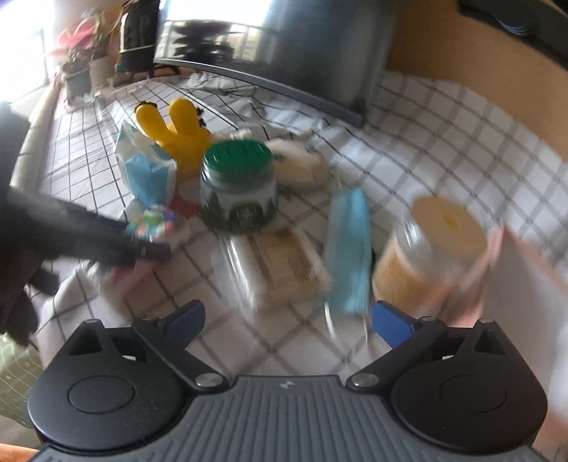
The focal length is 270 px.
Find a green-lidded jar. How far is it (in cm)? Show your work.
Location: (239, 194)
Edge pixels: (200, 186), (276, 186)
Apparent size = 276 - 200 = 76 px
Real size ~ 7.1 cm
Depth = focal length * real size / apparent size = 270 * 7.1 / 76 = 25.2 cm
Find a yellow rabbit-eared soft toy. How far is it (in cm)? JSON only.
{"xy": [184, 138], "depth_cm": 28.5}
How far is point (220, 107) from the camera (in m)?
0.42
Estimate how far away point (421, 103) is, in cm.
34.1
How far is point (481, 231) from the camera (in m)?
0.17
